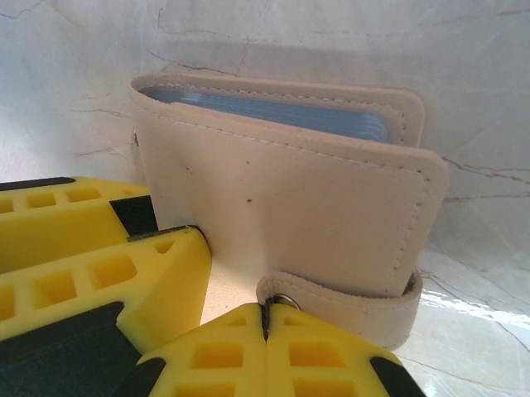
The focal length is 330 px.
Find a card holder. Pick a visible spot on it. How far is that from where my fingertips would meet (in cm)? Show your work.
Where the fingertips would meet: pixel (266, 322), depth: about 9.3 cm
Card holder: pixel (308, 185), depth: about 6.8 cm
Ahead = object depth - fingertip depth = 6.8 - 9.3 = -2.5 cm
Right of the fingertips: about 0.8 cm
Down from the fingertips: about -3.8 cm
Straight-line distance = sqrt(ahead^2 + right^2 + down^2) = sqrt((-2.5)^2 + 0.8^2 + (-3.8)^2) = 4.6 cm
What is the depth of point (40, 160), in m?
0.151
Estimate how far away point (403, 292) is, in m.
0.075
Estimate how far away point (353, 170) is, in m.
0.061
